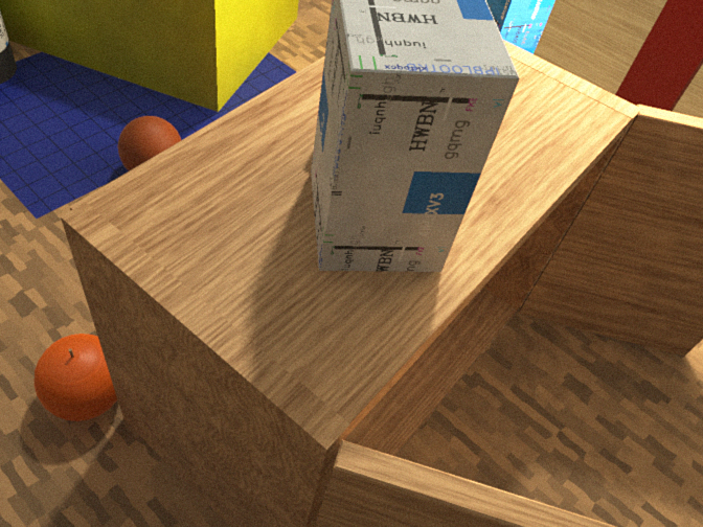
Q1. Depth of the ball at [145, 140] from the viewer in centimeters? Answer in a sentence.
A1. That's 67.0 centimeters.

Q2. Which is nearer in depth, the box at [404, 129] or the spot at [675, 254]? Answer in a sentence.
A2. Pretty sure it's the box at [404, 129].

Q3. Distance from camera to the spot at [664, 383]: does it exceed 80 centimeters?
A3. no

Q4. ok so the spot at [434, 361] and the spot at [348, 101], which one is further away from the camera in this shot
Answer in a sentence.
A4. It would be the spot at [434, 361].

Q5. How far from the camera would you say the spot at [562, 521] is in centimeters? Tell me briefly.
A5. Approximately 27.9 centimeters.

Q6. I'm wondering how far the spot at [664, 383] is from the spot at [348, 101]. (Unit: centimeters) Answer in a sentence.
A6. That's roughly 52.6 centimeters.

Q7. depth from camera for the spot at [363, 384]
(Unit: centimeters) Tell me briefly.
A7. About 30.6 centimeters.

